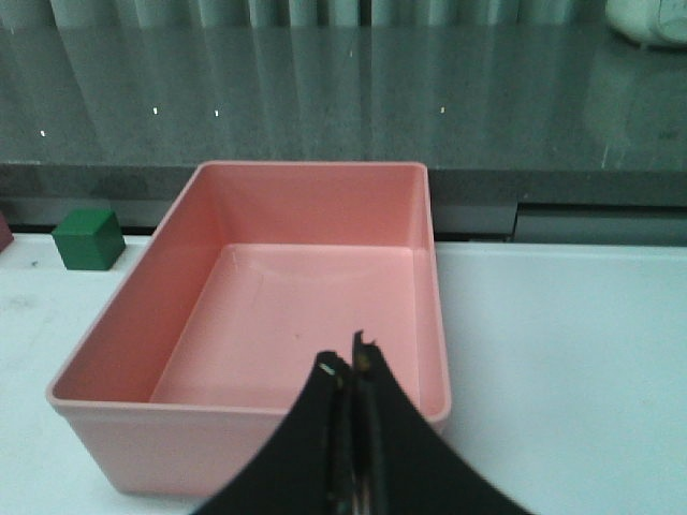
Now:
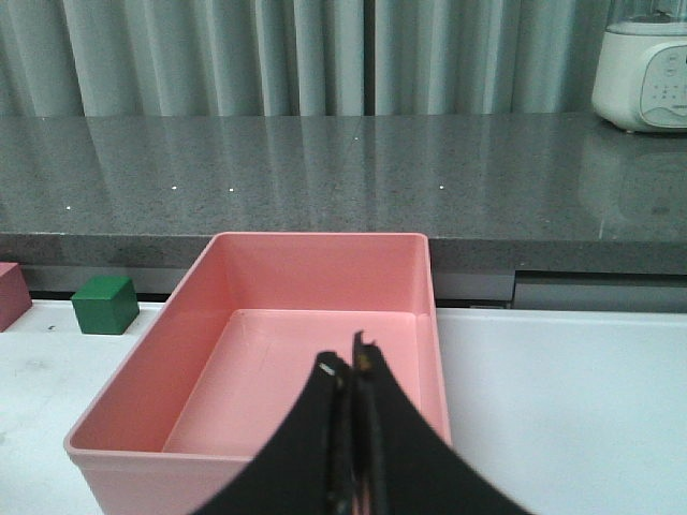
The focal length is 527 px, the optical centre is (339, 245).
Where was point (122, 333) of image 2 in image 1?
[108, 269]
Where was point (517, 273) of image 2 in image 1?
[520, 205]
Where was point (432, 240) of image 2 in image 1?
[431, 171]
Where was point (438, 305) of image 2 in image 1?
[437, 239]
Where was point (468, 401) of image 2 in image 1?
[465, 339]
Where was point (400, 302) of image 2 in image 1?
[398, 236]
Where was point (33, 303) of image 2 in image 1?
[14, 237]
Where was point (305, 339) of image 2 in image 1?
[299, 275]
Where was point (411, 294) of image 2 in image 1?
[409, 228]
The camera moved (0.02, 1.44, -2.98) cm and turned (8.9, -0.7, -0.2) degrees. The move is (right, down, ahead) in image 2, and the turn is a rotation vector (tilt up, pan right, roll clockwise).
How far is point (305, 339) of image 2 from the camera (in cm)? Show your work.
Same point in image 1: (299, 275)
Lens distortion: small
With the camera's turn undone = (299, 275) rotated by (-8.9, 0.7, 0.2) degrees = (304, 358)
Shift in y = 358 - 339 = 19 px
Pixels from centre = 358 - 245 = 113 px
Depth = (focal length × move down - pixels from centre × move ahead) / shift = (527 × 1.44 - 113 × (-2.98)) / 19 = (758.88 - (-336.74)) / 19 = 1095.62 / 19 = 57.7 cm
